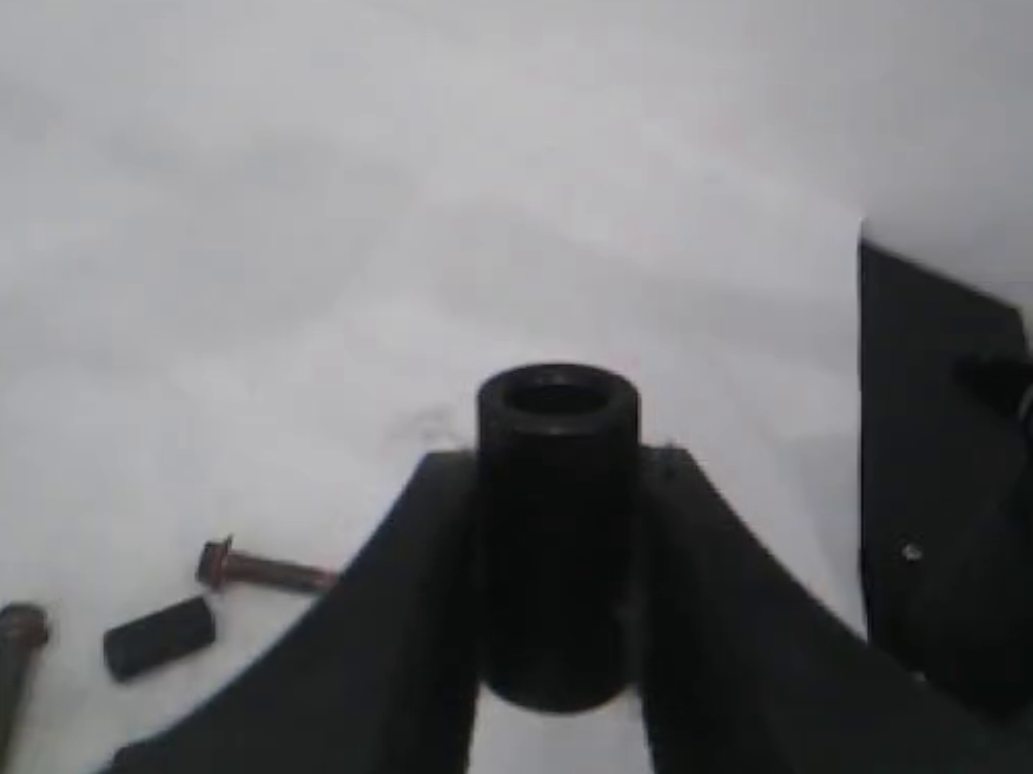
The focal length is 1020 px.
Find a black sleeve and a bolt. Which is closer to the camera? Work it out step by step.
Black sleeve: at (559, 563), depth ~ 10.4 cm
Bolt: at (263, 572), depth ~ 37.7 cm
Depths: 10.4 < 37.7
Closer to the camera: black sleeve
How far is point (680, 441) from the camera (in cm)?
49.1
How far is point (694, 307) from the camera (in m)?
0.567
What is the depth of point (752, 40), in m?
0.610
